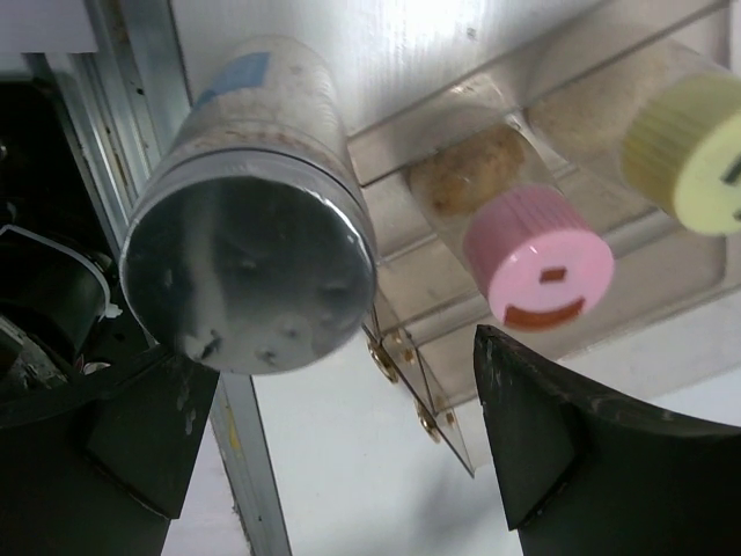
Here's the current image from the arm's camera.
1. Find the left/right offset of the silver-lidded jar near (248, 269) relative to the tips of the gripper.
1.9 centimetres to the left.
